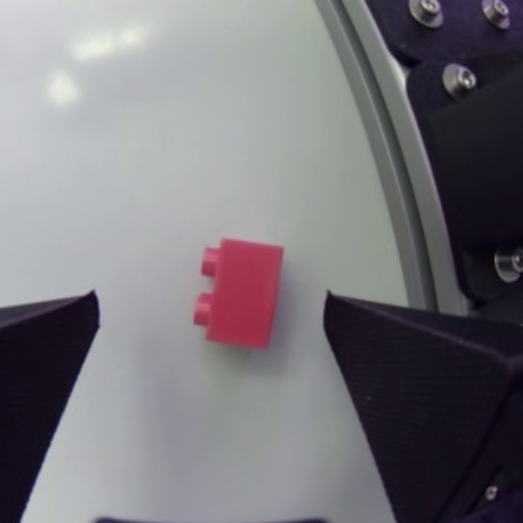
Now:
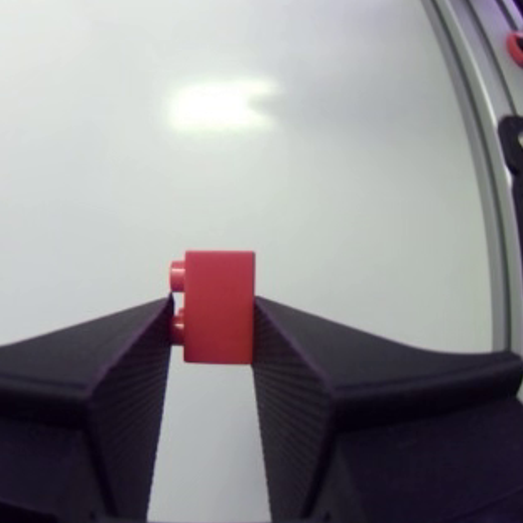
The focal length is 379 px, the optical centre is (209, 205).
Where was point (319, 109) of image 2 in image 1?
[82, 36]
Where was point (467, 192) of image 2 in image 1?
[334, 111]
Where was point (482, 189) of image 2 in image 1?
[360, 102]
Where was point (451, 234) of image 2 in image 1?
[315, 185]
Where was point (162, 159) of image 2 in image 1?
out of view
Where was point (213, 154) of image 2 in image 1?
out of view
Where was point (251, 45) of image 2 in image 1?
out of view
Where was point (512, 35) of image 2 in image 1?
out of view
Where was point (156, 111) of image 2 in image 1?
out of view
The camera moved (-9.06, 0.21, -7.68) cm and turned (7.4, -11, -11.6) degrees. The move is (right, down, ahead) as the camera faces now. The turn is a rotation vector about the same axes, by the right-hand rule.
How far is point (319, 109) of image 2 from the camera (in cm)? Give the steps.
In image 1: (82, 36)
Lens distortion: too large to triangulate
Estimated depth ≈ 25.4 cm
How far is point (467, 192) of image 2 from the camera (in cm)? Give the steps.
In image 1: (334, 111)
Lens distortion: too large to triangulate
Estimated depth ≈ 21.6 cm
